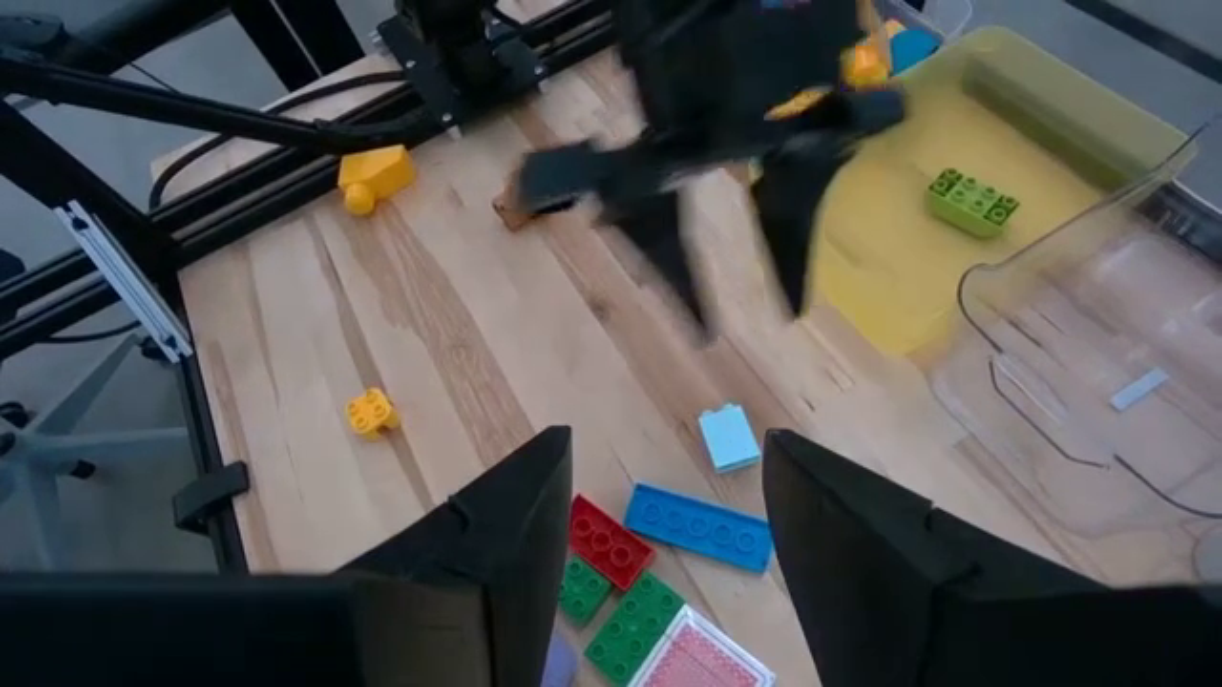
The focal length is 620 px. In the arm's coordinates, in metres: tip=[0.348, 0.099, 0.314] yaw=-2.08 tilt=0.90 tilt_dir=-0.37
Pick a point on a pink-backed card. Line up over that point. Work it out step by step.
Pink-backed card: at (707, 655)
Where the gripper would land: (718, 628)
Offset right in the image: about -0.007 m
Offset up in the image: about -0.014 m
Image right, in the arm's axes = (cos(yaw), sin(yaw)) = (cos(-2.08), sin(-2.08)) = (-0.487, -0.873)
Image up, in the arm's axes = (-sin(yaw), cos(yaw)) = (0.873, -0.487)
Move = offset right * image right + offset up * image up = -0.007 * (-0.487, -0.873) + (-0.014) * (0.873, -0.487) = (-0.009, 0.013) m
Goal = tip + move = (0.348, 0.099) + (-0.009, 0.013) = (0.339, 0.112) m
Length of the move = sqrt((-0.009)^2 + 0.013^2) = 0.016 m
Lined up already (within 0.02 m)? 0.016 < 0.02, so yes
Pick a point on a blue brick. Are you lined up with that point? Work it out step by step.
Blue brick: at (680, 521)
Where the gripper would land: (718, 628)
Offset right in the image: about -0.020 m
Offset up in the image: about 0.066 m
Image right, in the arm's axes = (cos(yaw), sin(yaw)) = (cos(-2.08), sin(-2.08)) = (-0.487, -0.873)
Image up, in the arm's axes = (-sin(yaw), cos(yaw)) = (0.873, -0.487)
Move = offset right * image right + offset up * image up = -0.020 * (-0.487, -0.873) + 0.066 * (0.873, -0.487) = (0.067, -0.015) m
Goal = tip + move = (0.348, 0.099) + (0.067, -0.015) = (0.415, 0.084) m
Length of the move = sqrt(0.067^2 + (-0.015)^2) = 0.069 m
Lined up (within 0.02 m)? 0.069 >= 0.02, so no
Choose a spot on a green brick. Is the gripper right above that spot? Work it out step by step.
Green brick: at (621, 645)
Where the gripper would land: (718, 628)
Offset right in the image: about -0.059 m
Offset up in the image: about -0.009 m
Image right, in the arm's axes = (cos(yaw), sin(yaw)) = (cos(-2.08), sin(-2.08)) = (-0.487, -0.873)
Image up, in the arm's axes = (-sin(yaw), cos(yaw)) = (0.873, -0.487)
Move = offset right * image right + offset up * image up = -0.059 * (-0.487, -0.873) + (-0.009) * (0.873, -0.487) = (0.021, 0.056) m
Goal = tip + move = (0.348, 0.099) + (0.021, 0.056) = (0.369, 0.155) m
Length of the move = sqrt(0.021^2 + 0.056^2) = 0.060 m
Lined up (within 0.02 m)? 0.060 >= 0.02, so no
